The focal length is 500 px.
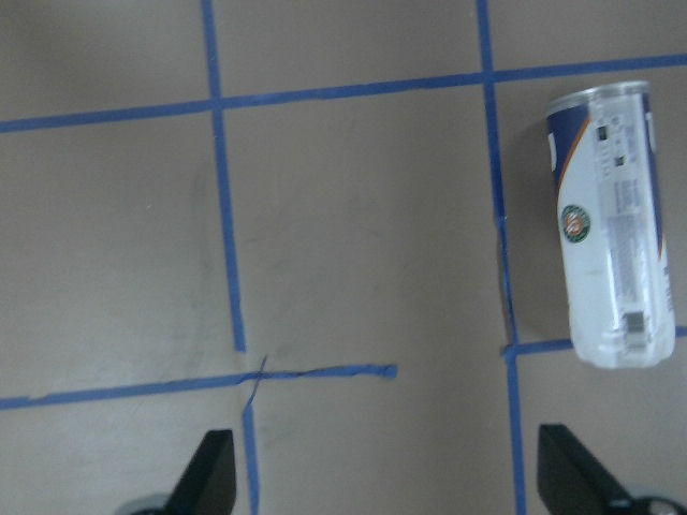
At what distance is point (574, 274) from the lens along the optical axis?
1.280 ft

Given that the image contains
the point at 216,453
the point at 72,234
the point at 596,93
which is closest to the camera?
the point at 216,453

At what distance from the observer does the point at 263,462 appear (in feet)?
1.458

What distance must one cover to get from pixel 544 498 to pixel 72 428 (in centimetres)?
42.9

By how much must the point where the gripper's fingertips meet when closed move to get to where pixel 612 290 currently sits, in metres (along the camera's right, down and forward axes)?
(0.188, -0.035, 0.212)

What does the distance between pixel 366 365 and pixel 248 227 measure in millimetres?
160

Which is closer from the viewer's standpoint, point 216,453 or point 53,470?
point 216,453

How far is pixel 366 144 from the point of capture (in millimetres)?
435

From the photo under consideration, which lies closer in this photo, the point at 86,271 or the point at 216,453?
the point at 216,453

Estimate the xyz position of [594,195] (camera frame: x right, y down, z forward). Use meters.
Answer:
(0.187, -0.048, 0.374)

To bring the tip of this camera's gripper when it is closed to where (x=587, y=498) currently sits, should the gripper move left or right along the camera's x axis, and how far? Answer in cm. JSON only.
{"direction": "right", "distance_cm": 4.4}

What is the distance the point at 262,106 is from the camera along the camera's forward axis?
43.2 cm

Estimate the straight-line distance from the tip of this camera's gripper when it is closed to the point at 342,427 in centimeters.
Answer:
29.9

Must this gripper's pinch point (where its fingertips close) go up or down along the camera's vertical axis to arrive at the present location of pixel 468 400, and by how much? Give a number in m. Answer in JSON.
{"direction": "down", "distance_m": 0.069}

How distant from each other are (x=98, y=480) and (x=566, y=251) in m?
0.446

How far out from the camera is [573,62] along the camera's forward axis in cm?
43.6

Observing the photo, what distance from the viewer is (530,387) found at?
1.467 feet

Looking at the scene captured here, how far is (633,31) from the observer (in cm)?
43.6

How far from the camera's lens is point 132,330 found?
43.7cm

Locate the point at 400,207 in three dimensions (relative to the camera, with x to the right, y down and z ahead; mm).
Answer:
(49, -46, 438)

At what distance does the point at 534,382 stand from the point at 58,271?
0.431 metres

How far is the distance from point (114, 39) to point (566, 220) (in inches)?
15.94

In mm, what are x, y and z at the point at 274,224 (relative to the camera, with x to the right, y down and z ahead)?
(-62, -31, 436)

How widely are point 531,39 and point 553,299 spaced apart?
23.0 centimetres

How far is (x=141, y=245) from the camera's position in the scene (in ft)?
1.425

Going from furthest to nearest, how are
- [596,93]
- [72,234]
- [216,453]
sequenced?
[72,234], [596,93], [216,453]

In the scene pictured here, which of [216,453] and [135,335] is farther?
[135,335]
